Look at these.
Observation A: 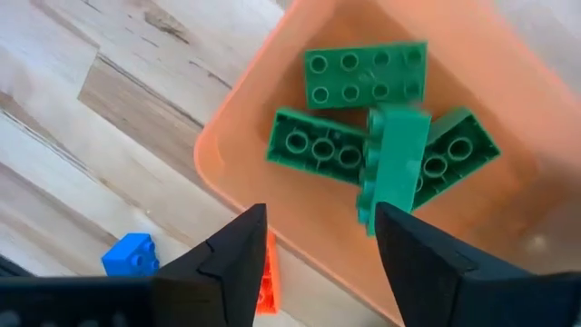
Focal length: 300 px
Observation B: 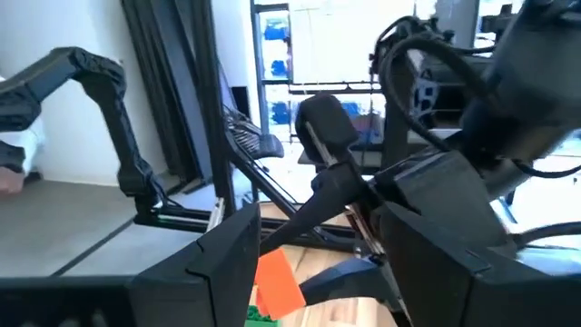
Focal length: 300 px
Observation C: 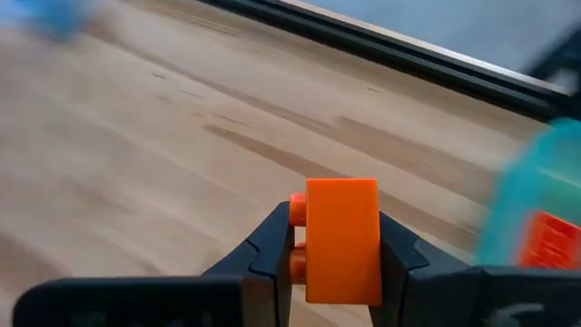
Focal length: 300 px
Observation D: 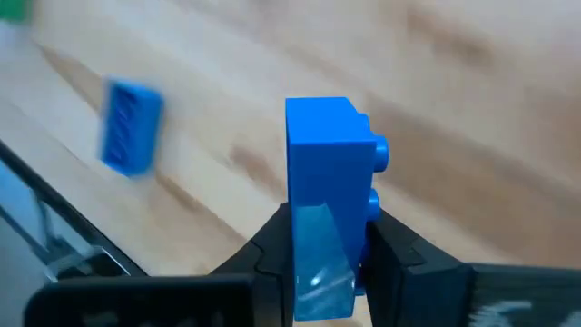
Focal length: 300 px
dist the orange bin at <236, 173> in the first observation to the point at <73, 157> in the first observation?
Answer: 4.9 inches
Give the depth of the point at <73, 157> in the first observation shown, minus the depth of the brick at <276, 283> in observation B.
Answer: 2.2 inches
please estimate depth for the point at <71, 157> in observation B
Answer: 117.2 inches
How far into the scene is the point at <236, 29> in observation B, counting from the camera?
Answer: 127.8 inches
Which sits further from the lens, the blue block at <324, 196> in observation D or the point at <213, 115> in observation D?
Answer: The point at <213, 115> in observation D
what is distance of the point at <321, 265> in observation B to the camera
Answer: 24.1 inches
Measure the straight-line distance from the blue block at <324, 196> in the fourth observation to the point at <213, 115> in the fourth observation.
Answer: 6.1 inches
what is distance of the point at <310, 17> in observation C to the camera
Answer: 12.8 inches
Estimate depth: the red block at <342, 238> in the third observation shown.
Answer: 3.1 inches
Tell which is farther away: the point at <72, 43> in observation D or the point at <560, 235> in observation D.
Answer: The point at <72, 43> in observation D
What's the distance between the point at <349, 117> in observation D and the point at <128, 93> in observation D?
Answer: 7.4 inches
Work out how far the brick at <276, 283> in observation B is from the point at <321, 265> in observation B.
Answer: 18.7 inches
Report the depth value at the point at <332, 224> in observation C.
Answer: 3.2 inches
